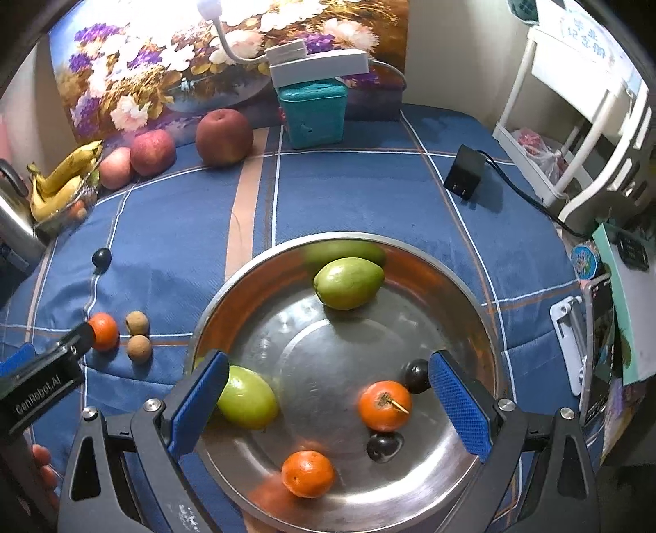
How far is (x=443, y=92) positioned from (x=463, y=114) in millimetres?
65

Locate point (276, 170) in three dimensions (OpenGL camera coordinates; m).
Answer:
(-0.060, 0.133, -0.275)

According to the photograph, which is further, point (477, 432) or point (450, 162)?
point (450, 162)

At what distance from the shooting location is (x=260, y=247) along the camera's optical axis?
8.92 inches

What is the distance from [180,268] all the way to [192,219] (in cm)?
6.1

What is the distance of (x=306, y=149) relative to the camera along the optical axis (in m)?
0.294

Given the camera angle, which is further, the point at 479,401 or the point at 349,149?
the point at 349,149

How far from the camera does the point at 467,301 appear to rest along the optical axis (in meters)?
0.175

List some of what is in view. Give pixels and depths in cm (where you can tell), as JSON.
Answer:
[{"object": "steel bowl", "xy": [328, 369], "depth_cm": 18.7}, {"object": "white shelf", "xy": [589, 142]}, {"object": "black adapter", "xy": [465, 172], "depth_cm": 23.4}]

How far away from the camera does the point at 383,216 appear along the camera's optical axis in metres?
0.243

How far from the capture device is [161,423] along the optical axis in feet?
0.193

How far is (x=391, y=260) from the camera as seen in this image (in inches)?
7.88

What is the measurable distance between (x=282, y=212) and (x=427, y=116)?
340 millimetres

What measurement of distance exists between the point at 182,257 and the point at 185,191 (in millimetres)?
105

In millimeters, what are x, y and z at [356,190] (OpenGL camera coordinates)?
(33, 100, -260)

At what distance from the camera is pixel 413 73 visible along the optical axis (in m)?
0.321

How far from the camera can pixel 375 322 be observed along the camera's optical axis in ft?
0.663

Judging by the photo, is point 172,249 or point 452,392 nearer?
point 452,392
